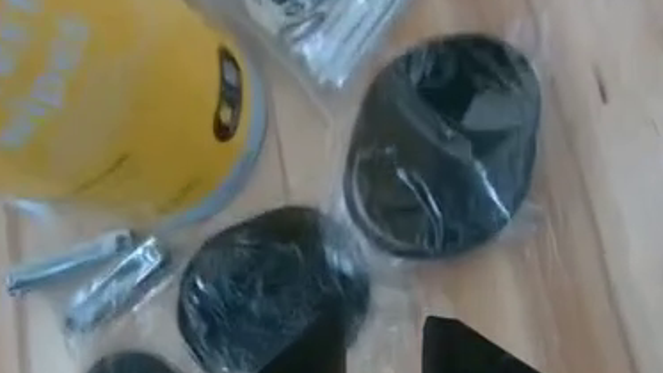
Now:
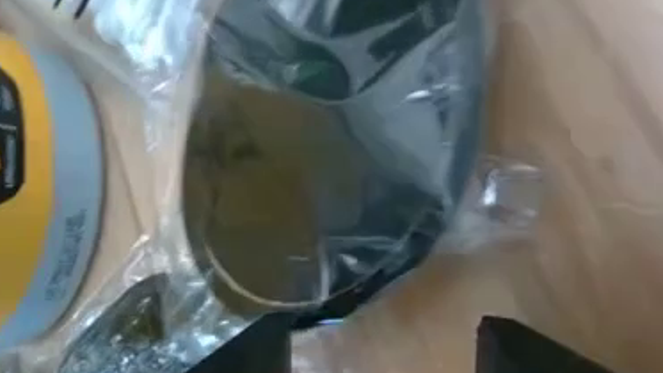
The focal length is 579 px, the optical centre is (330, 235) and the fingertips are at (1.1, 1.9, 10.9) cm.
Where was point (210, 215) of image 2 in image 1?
[373, 191]
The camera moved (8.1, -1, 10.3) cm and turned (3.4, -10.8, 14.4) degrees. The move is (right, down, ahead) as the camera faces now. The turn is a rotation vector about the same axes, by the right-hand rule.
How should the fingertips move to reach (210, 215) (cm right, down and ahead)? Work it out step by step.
Match in image 1: (373, 191)
Lens distortion: small
Without the rotation = (373, 191) rotated by (-3.4, 10.8, -14.4) degrees = (476, 201)
Disparity in x = 476 - 210 = 266 px
Pixels from centre = 476 - 330 = 146 px
Depth = (focal length * move right - pixels from centre * move ahead) / disparity = (579 * 8.1 - 146 * 10.3) / 266 = (4689.9 - 1503.8) / 266 = 3186.1 / 266 = 12.0 cm
Right of the camera = (x - centre x) * depth / focal length = (210 - 330) * 12.0 / 579 = -2.5 cm
Down from the camera = (y - centre y) * depth / focal length = (215 - 235) * 12.0 / 579 = -0.4 cm
From the fingertips = (right, down, depth) - fingertips = (-2.5, -0.4, 12.0) - (1.1, 1.9, 10.9) = (-3.6, -2.3, 1.1) cm
Between the fingers? no
